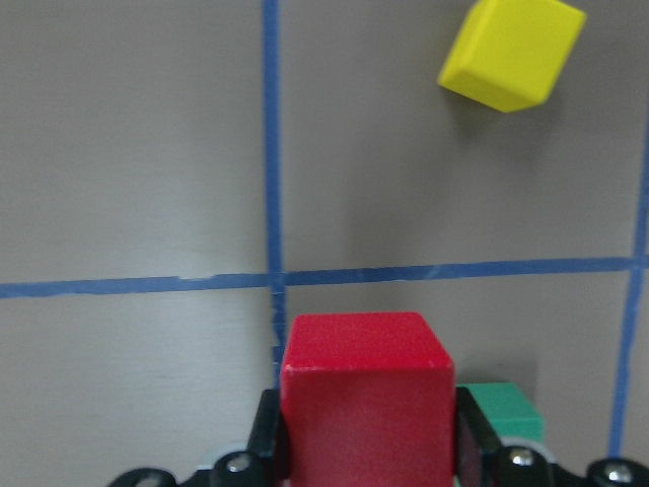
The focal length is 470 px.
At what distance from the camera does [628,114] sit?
0.977 feet

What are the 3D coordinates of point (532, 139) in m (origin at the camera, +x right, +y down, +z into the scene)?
(0.129, -0.065, 0.297)

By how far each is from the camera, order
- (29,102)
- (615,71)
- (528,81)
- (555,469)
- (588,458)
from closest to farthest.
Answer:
(555,469)
(528,81)
(29,102)
(615,71)
(588,458)

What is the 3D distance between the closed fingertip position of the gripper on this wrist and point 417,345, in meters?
0.038

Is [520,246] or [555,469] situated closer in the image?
[555,469]

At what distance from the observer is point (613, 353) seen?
323 millimetres

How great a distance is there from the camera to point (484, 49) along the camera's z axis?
245mm

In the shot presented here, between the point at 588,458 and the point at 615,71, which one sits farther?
the point at 588,458

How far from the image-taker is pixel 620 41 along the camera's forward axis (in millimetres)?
290

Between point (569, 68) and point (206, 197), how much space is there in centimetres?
23.9

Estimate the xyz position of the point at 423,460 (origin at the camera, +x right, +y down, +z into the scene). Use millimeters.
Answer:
(26, 61, 131)

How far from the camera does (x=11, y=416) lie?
0.300m

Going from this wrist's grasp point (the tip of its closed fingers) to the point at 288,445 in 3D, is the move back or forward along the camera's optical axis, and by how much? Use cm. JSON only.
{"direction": "back", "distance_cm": 3.5}

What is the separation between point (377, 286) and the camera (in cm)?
30.4

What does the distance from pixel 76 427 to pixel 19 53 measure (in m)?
0.232

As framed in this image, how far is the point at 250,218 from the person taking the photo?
0.292m

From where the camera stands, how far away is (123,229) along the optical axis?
28.7 cm

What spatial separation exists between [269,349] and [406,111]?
0.571 ft

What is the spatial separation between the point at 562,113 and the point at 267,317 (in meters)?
0.227

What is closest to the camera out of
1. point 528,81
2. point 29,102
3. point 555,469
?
point 555,469

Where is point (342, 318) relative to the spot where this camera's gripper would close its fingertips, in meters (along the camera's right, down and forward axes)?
(-0.007, -0.032, 0.002)

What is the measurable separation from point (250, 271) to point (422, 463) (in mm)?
190

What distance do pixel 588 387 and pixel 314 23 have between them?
0.989 feet

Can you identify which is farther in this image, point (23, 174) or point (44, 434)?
point (44, 434)

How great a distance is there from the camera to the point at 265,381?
30.9cm

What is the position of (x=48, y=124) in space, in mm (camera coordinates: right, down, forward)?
(-165, -70, 275)

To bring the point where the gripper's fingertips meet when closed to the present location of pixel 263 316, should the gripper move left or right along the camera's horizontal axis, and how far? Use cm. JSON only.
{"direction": "left", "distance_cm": 5.4}
